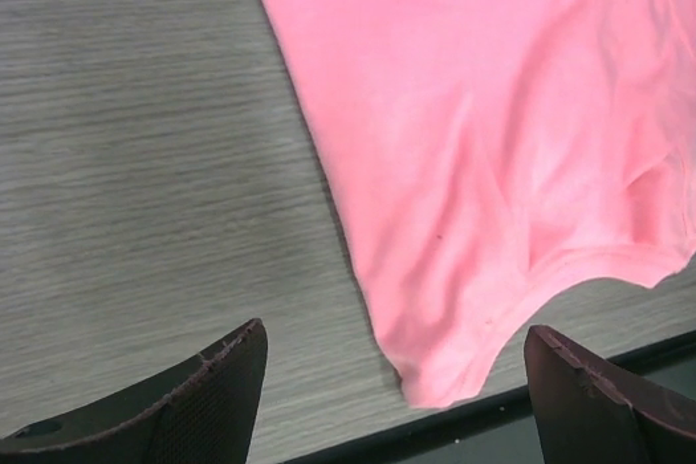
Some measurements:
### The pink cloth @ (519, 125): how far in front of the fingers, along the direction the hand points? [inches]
5.0in

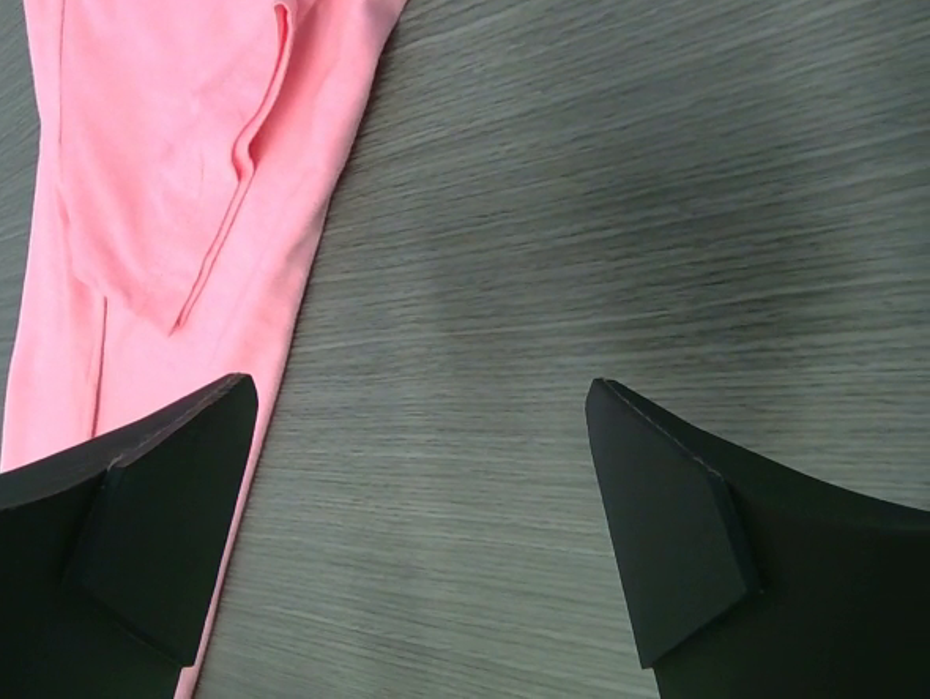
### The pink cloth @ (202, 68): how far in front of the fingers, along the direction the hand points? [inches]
6.4in

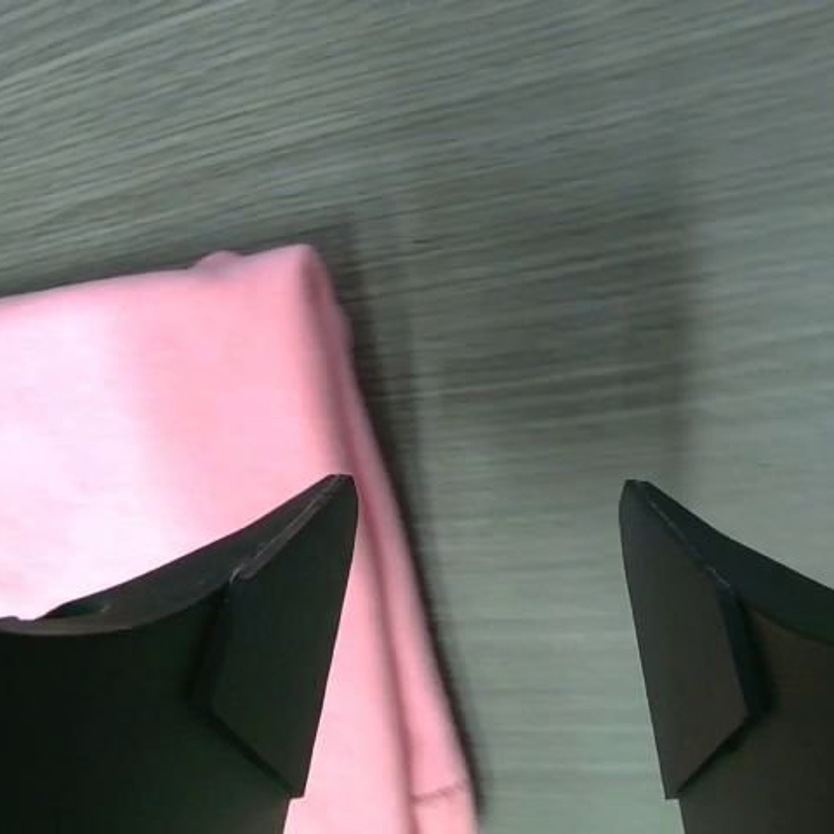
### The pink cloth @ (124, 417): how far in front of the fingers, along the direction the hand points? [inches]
1.1in

